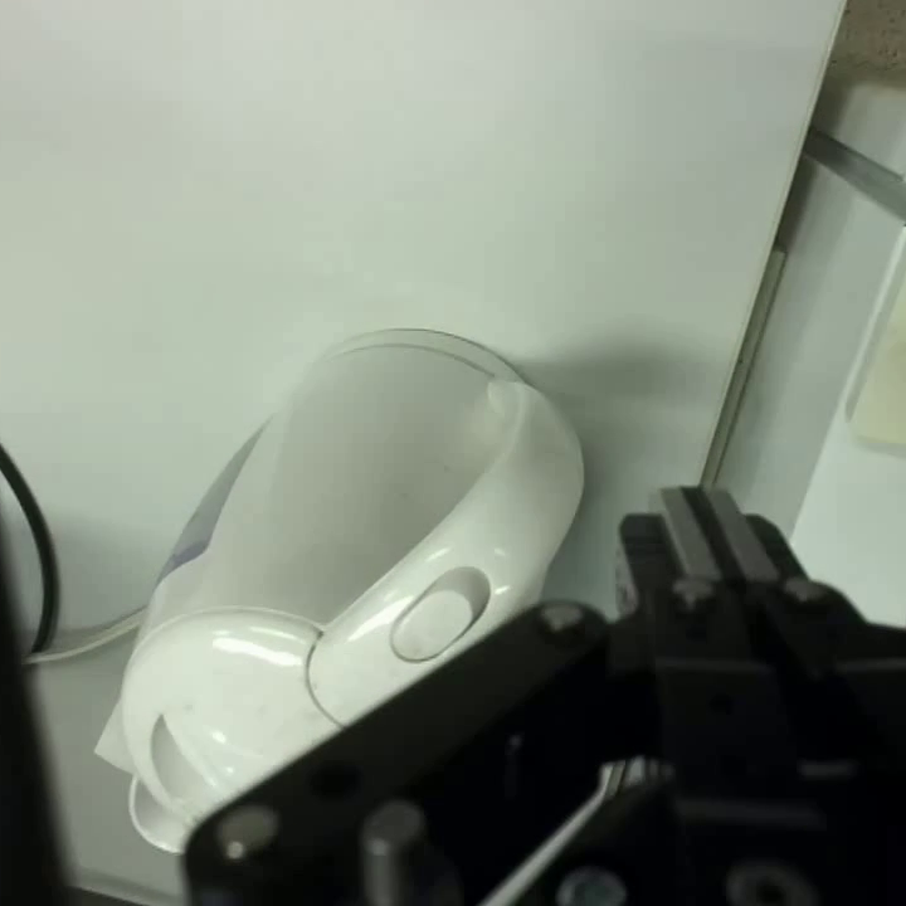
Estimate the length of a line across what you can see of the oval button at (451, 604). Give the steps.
Real size ≈ 3.3 cm
Edges: (401, 657), (482, 573)
Apparent size = √((482 - 401)² + (657 - 573)²) = 117 px
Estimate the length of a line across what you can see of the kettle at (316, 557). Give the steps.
Real size ≈ 17.0 cm
Edges: (120, 694), (546, 397)
Apparent size = √((546 - 120)² + (694 - 397)²) = 519 px
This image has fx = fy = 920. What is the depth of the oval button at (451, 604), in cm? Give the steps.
Depth = focal length · real size / apparent size = 920 · 3.3 / 117 = 25.9 cm
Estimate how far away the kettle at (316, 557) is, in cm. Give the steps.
Depth = focal length · real size / apparent size = 920 · 17.0 / 519 = 30.1 cm
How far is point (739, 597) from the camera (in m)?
0.13
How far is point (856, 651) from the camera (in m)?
0.12
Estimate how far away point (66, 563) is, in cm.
55.9
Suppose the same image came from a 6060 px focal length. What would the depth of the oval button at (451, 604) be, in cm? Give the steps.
Depth = focal length · real size / apparent size = 6060 · 3.3 / 117 = 170.9 cm
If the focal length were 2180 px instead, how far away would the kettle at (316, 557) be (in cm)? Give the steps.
Depth = focal length · real size / apparent size = 2180 · 17.0 / 519 = 71.4 cm
